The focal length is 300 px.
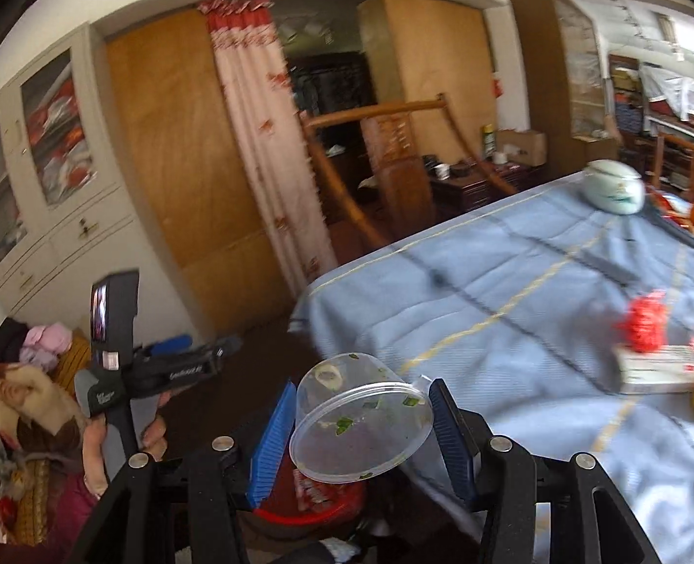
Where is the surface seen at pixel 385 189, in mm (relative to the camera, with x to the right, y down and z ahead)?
(115, -286, 890)

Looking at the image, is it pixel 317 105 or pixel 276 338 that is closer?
pixel 276 338

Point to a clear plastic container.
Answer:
(357, 417)

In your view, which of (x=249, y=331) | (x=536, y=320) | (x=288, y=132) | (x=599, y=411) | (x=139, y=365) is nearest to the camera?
(x=599, y=411)

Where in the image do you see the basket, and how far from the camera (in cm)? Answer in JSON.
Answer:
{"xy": [312, 516], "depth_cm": 28.8}

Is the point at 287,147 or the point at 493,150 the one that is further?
the point at 493,150

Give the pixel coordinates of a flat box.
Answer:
(660, 373)

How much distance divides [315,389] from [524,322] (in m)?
0.222

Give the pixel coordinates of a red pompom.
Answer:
[643,322]

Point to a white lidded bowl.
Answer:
(616,193)

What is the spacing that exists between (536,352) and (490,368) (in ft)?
0.174

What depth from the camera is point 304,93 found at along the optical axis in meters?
3.262

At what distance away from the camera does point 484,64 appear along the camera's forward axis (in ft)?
5.985

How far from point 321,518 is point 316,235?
161.5 centimetres

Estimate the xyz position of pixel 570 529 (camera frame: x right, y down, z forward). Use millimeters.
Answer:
(51, 56, 36)

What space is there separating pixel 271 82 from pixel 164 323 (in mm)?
1307

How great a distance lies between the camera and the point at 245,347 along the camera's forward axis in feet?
4.979

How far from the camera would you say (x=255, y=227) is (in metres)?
1.604

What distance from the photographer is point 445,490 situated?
5.95 inches

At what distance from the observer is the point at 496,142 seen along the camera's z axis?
2.070 metres

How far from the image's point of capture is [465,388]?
7.56 inches

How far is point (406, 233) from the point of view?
0.952 metres

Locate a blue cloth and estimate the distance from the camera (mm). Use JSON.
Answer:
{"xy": [533, 320], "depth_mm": 243}
